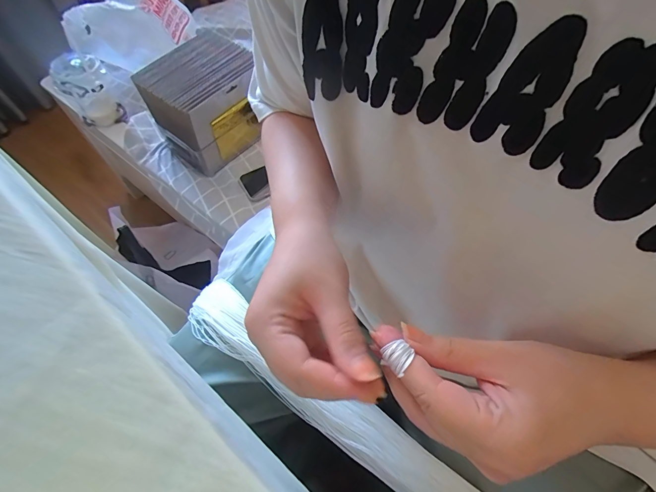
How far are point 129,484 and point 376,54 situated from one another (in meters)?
0.24

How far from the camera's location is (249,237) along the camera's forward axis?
55.9 centimetres

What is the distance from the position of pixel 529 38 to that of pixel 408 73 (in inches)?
2.49

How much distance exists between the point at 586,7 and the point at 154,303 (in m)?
0.65

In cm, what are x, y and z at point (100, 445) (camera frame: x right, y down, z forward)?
(-9.6, 8.4, 14.3)

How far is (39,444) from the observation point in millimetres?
144

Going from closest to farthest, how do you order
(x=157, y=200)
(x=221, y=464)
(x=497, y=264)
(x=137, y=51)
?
(x=221, y=464) → (x=497, y=264) → (x=137, y=51) → (x=157, y=200)

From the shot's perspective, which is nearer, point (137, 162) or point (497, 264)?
point (497, 264)

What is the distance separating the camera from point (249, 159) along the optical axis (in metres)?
0.73

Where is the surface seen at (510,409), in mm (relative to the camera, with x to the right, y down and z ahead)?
(90, 80, 167)

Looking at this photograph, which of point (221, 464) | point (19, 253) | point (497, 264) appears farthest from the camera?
point (497, 264)

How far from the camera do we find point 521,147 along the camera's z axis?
0.646 feet

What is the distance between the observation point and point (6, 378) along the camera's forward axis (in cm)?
15.8

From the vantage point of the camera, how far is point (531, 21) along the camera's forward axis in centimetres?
16.2

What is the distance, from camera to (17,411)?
5.94 inches

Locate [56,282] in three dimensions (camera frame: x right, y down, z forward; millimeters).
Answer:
(-146, 20, 183)

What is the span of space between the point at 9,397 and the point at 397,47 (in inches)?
10.39

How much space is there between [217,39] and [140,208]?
2.386 feet

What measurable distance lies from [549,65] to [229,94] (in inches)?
22.42

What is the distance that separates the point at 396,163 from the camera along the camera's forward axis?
0.797 feet

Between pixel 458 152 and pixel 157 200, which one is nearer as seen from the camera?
pixel 458 152

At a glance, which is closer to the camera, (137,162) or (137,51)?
(137,162)

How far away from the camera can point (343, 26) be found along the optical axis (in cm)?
21.9
